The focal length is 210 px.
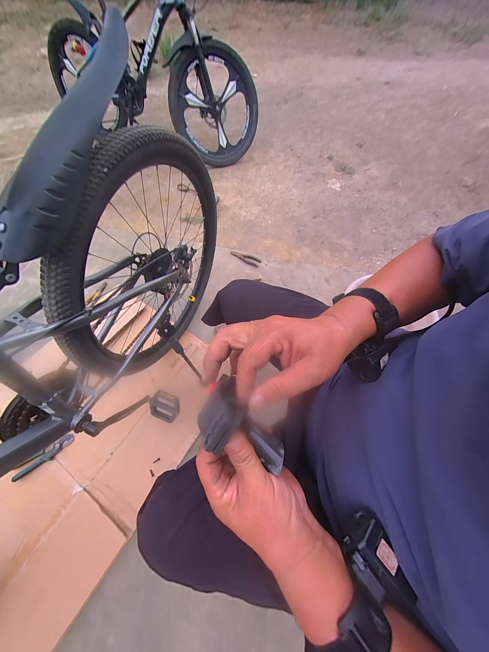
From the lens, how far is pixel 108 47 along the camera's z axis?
290 mm

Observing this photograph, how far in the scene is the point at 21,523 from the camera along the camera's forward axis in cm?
61.9

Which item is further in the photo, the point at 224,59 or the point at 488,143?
the point at 488,143

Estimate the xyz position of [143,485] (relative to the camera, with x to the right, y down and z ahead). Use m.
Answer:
(-0.308, 0.486, 0.651)

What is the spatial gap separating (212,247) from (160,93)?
2.193 m

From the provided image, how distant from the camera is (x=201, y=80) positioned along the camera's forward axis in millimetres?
1194

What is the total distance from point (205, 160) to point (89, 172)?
1290 millimetres

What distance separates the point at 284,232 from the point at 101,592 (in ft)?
4.829

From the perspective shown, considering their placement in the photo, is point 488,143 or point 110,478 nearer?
point 110,478

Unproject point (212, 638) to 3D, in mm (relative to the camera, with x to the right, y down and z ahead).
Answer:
(-82, 806, 552)

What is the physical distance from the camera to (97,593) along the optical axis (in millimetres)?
560

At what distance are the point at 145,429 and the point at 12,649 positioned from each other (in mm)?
510

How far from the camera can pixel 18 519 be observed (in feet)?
2.030

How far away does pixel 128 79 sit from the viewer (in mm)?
1193

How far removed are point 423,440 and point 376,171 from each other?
5.703 feet

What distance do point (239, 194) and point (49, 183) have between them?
117.0 cm

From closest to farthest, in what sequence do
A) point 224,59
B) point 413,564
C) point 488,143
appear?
1. point 413,564
2. point 224,59
3. point 488,143

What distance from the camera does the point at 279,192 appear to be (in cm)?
128.2

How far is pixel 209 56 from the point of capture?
1.140 meters

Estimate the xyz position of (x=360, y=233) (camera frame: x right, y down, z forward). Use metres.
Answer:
(0.630, -0.500, 1.159)

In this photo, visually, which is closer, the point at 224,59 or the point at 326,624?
the point at 326,624

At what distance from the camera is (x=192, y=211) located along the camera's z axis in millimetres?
1238

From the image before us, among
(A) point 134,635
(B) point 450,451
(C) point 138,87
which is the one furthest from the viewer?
(C) point 138,87
